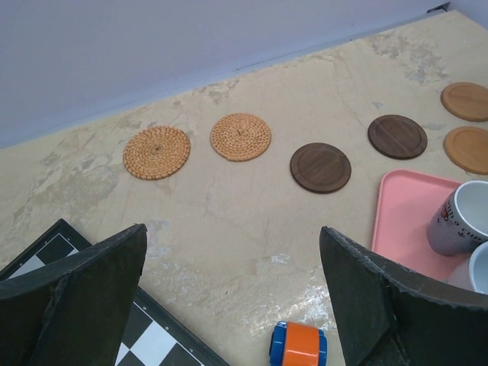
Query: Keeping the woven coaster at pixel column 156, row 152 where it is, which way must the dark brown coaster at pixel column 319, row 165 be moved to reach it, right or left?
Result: left
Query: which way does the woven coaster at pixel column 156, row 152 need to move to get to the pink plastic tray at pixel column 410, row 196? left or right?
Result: right
